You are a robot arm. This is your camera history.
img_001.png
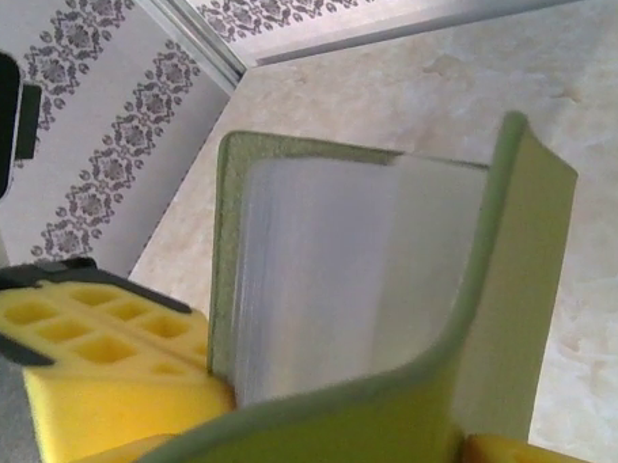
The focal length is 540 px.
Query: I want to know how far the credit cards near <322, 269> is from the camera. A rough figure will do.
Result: about 10 centimeters
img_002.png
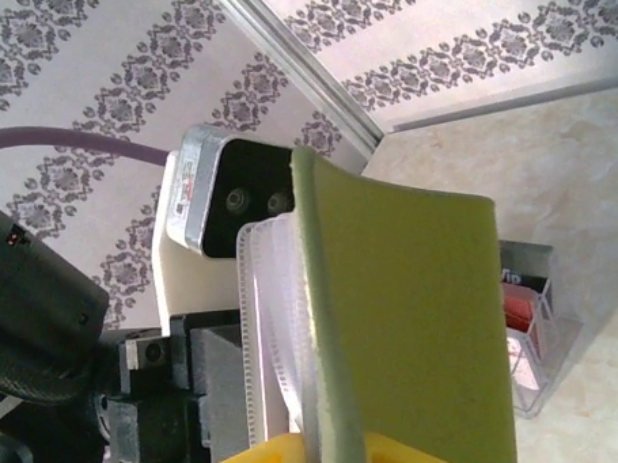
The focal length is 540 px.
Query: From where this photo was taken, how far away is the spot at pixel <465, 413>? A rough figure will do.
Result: about 12 centimeters
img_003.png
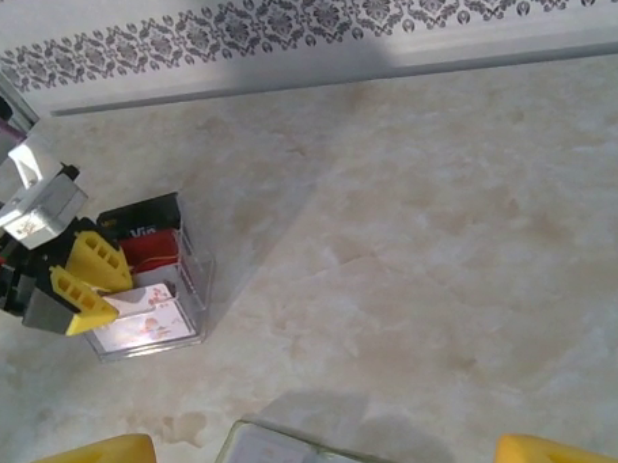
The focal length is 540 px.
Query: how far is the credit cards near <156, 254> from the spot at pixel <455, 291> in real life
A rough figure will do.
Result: about 25 centimeters
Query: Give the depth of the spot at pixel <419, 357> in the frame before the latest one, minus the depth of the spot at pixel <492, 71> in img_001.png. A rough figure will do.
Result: -41 centimeters
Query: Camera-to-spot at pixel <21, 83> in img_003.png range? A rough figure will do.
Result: about 86 centimeters
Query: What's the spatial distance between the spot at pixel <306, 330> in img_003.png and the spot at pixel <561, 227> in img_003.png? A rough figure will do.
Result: about 22 centimeters
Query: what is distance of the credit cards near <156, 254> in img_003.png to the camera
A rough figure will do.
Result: about 47 centimeters
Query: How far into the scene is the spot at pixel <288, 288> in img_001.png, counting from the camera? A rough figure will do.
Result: about 10 centimeters
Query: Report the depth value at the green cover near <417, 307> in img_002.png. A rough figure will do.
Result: about 11 centimeters
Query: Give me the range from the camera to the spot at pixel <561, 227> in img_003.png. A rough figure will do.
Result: about 41 centimeters
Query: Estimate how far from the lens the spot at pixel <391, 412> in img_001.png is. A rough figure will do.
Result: about 7 centimeters
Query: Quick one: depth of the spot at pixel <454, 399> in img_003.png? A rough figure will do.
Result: about 35 centimeters
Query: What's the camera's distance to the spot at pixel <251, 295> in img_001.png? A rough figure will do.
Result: about 10 centimeters
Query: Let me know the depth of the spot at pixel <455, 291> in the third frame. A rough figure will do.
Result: about 40 centimeters
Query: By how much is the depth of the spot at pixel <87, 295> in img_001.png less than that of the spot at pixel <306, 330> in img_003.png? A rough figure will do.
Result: 29 centimeters
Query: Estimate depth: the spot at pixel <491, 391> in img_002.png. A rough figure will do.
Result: about 12 centimeters
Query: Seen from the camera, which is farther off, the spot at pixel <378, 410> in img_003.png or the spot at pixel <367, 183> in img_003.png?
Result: the spot at pixel <367, 183> in img_003.png
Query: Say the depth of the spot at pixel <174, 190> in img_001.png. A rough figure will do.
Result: about 84 centimeters
